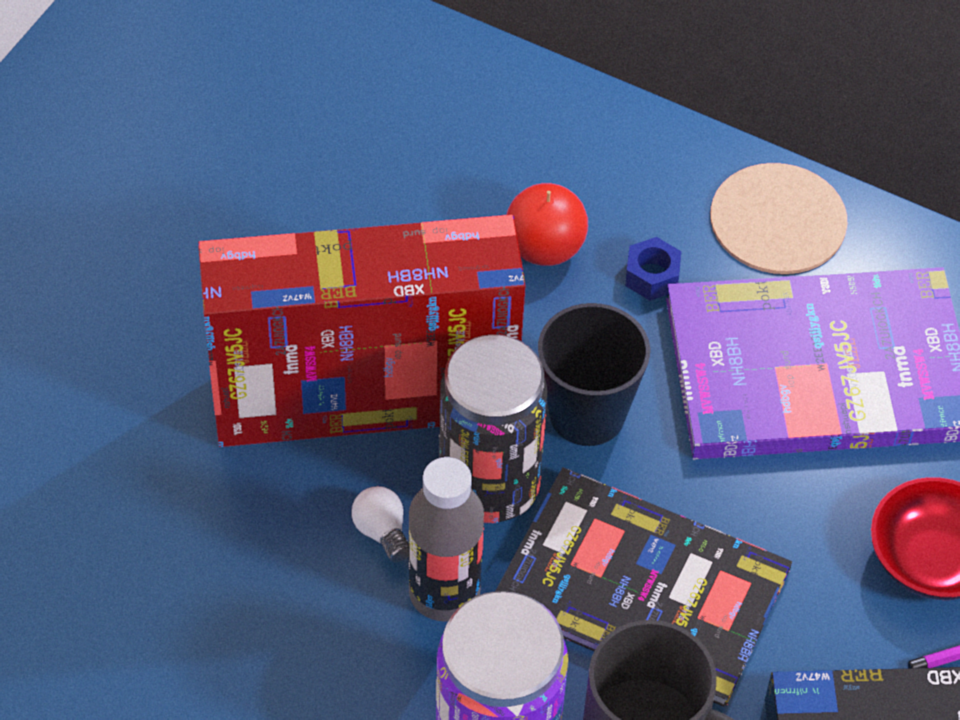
Query: How far does the coaster at (778, 218) sit from the nut at (657, 256)? [meters] A rough figure will do.
Result: 0.1 m
Query: What's the 3D distance the cup at (592, 364) to the spot at pixel (350, 489)?
a: 0.2 m
b: 0.1 m
Result: a
Query: How far does the coaster at (778, 218) lie from the point of view of this shot?
a: 7.9 m
b: 1.9 m
c: 3.9 m
Result: b
Query: The spot at pixel (910, 195) vs the nut at (657, 256), which is nearer the lens?
a: the nut at (657, 256)
b: the spot at pixel (910, 195)
Result: a
